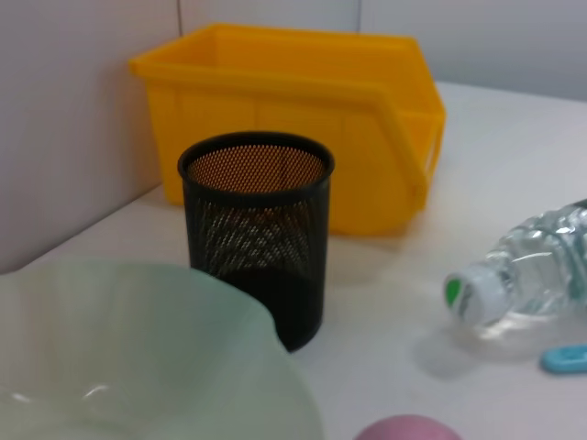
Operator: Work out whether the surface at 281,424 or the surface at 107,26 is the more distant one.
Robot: The surface at 107,26 sits farther back.
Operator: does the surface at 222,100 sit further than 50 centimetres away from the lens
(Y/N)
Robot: N.
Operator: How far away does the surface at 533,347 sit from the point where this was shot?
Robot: The surface at 533,347 sits about 32.5 centimetres away.
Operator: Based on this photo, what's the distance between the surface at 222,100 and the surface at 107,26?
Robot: Looks like 9.9 centimetres.
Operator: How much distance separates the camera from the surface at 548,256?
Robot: The depth is 31.8 centimetres.
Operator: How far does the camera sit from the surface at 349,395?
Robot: The surface at 349,395 sits about 29.4 centimetres away.
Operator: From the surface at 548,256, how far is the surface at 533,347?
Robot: Roughly 5.4 centimetres in a straight line.
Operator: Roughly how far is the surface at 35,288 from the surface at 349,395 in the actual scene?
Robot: Roughly 17.1 centimetres in a straight line.
